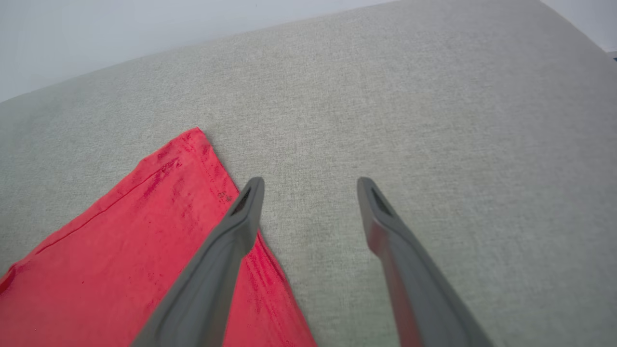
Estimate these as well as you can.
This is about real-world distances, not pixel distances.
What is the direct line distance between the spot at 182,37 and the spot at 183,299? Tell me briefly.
Estimated: 24.0 inches.
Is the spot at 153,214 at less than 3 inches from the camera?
no
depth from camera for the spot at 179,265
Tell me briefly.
I'd say 6.4 inches.
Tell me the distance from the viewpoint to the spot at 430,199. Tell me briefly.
The spot at 430,199 sits about 6.2 inches away.
